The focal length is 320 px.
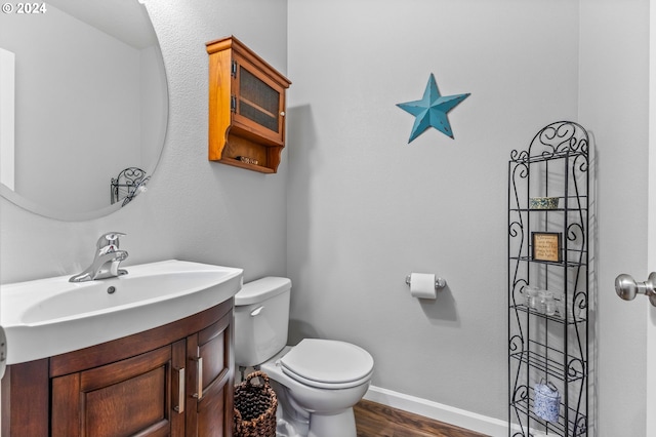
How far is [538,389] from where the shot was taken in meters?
1.40

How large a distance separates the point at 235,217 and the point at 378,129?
3.16 ft

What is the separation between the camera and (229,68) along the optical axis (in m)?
1.42

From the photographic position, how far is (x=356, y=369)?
145cm

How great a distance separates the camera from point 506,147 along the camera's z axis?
5.20ft

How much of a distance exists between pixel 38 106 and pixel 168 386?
88 centimetres

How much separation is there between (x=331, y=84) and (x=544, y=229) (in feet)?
4.69

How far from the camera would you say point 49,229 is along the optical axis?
0.93 m

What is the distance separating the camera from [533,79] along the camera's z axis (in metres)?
1.53

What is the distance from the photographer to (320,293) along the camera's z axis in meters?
2.03

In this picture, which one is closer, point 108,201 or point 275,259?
point 108,201

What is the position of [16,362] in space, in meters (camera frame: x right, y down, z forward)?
(-0.53, 0.25, 0.54)

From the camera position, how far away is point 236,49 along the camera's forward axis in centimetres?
145

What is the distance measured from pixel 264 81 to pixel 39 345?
1.48m

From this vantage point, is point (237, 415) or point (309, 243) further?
point (309, 243)

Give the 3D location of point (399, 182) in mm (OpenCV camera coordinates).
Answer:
(408, -208, 1812)

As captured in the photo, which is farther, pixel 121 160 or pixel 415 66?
pixel 415 66

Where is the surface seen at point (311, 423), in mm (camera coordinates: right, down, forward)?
(-80, 964, 1492)

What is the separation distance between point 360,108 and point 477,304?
128 centimetres

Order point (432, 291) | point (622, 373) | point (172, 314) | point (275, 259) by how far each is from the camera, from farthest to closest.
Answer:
1. point (275, 259)
2. point (432, 291)
3. point (622, 373)
4. point (172, 314)

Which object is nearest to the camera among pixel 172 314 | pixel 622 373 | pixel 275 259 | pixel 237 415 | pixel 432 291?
pixel 172 314

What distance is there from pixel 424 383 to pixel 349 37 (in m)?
2.07

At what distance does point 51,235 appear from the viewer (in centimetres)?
94
